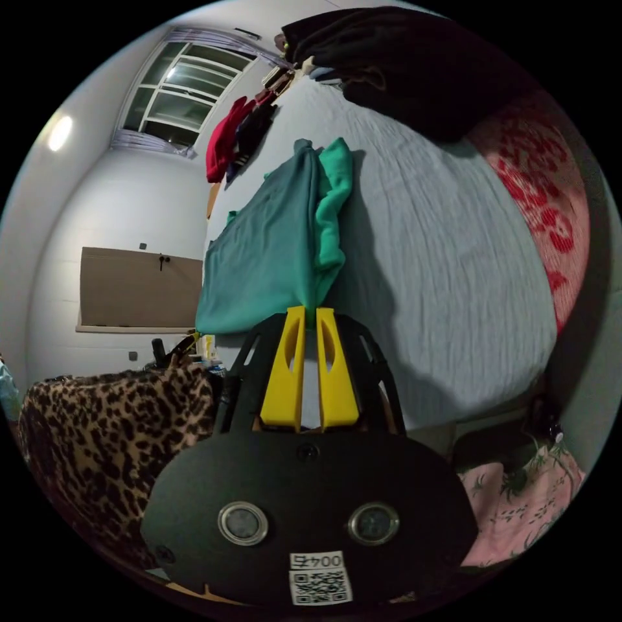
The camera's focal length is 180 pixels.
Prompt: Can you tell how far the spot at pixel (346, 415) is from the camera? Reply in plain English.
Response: Measured from the camera, the spot at pixel (346, 415) is 0.061 metres away.

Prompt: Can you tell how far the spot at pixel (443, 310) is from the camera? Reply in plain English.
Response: Measured from the camera, the spot at pixel (443, 310) is 0.155 metres away.

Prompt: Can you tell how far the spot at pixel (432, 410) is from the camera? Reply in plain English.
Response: Measured from the camera, the spot at pixel (432, 410) is 0.153 metres away.

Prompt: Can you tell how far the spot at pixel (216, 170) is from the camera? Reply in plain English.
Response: Measured from the camera, the spot at pixel (216, 170) is 0.592 metres away.

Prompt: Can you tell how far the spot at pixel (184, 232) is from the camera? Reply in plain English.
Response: Measured from the camera, the spot at pixel (184, 232) is 2.132 metres away.

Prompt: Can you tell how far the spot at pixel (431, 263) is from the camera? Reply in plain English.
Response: Measured from the camera, the spot at pixel (431, 263) is 0.163 metres away.

